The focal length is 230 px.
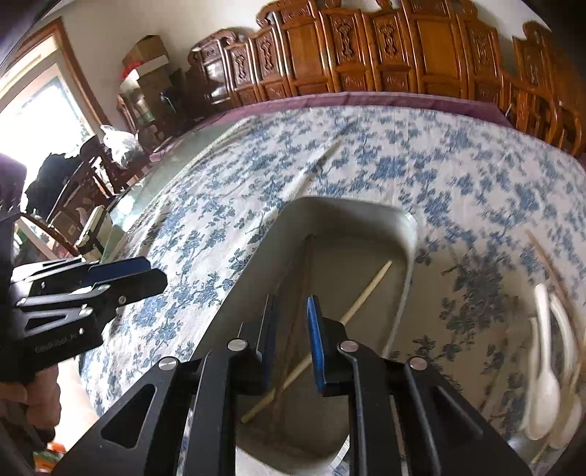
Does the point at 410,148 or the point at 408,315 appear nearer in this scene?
the point at 408,315

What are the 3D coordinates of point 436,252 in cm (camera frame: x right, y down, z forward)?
(14.4, 0.5, 19.2)

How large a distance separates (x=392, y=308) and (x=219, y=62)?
1.740 m

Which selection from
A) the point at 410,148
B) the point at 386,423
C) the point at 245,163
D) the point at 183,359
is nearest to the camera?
the point at 386,423

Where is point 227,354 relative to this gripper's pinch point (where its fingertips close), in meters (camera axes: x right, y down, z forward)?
(-0.024, 0.002, -0.057)

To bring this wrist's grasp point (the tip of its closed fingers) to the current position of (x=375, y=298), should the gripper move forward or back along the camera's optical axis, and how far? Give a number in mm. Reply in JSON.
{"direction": "forward", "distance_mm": 53}

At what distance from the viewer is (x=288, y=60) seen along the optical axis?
95.2 cm

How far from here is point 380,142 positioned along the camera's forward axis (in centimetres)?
33.8

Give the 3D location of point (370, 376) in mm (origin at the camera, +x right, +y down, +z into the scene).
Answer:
(25, 42, 61)

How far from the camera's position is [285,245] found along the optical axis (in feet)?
0.705

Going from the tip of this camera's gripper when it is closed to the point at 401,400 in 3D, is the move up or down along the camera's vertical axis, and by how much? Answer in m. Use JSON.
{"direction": "down", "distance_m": 0.017}

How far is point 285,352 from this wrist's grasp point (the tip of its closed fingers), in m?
0.071

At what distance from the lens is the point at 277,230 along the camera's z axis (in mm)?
203

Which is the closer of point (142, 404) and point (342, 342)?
point (142, 404)

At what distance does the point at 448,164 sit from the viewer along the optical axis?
26.1 cm

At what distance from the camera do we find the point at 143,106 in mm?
1219

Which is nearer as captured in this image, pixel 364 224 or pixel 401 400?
pixel 401 400

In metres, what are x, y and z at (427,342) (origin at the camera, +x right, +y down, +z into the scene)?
(0.110, 0.077, 0.146)

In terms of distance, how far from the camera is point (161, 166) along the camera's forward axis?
63.2 centimetres

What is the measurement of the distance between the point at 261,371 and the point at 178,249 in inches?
11.44

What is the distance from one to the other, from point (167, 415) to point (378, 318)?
168 mm

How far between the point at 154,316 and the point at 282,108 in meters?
1.070

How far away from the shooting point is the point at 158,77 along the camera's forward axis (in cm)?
116.7

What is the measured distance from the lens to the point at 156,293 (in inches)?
5.12

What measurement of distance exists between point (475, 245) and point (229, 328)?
0.252 metres

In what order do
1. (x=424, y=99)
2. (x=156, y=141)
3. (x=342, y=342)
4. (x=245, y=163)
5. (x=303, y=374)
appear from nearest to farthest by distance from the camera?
(x=342, y=342), (x=303, y=374), (x=245, y=163), (x=424, y=99), (x=156, y=141)

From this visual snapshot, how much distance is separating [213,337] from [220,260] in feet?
0.420
